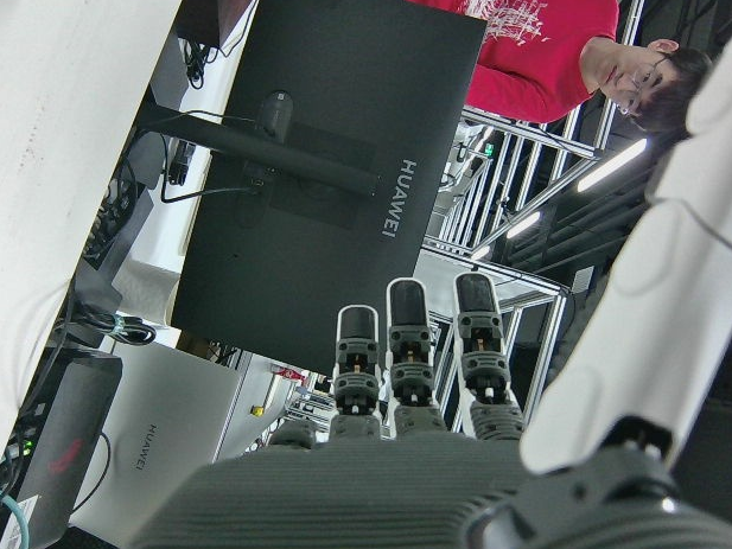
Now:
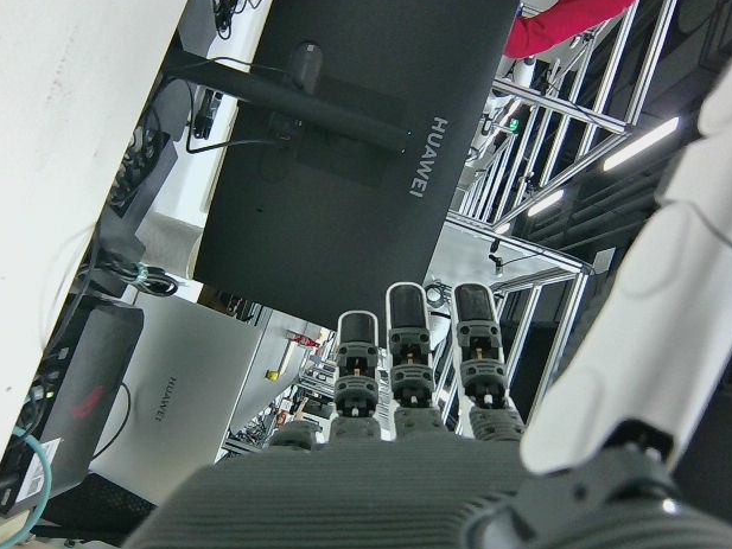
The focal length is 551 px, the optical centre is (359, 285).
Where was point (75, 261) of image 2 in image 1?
[50, 318]
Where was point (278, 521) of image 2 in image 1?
on the gripper
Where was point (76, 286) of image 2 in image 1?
[53, 339]
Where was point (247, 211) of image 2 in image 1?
[223, 257]
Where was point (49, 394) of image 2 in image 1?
[25, 451]
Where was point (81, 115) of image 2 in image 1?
[53, 178]
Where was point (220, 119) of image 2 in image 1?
[194, 166]
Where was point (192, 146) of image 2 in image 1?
[167, 195]
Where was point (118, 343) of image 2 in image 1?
[96, 394]
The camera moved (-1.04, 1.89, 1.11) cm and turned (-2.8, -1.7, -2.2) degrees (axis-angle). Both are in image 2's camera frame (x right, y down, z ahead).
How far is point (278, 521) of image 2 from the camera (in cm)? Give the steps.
Match in image 1: it moves with the camera, so can't triangulate
Depth ≈ 8.8 cm
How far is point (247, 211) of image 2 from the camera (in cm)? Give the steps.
Match in image 1: (223, 257)
Lens distortion: small
Corrected for the turn = (223, 257) rotated by (2.8, 1.7, 2.2) degrees = (241, 225)
Shift in y = 225 - 211 = 14 px
Pixels from centre = 225 - 285 = -60 px
Depth = (focal length · move down - pixels from centre · move ahead) / shift = (551 · 1.89 - (-60) · 1.11) / 14 = (1041.39 - (-66.6)) / 14 = 1107.99 / 14 = 79.1 cm
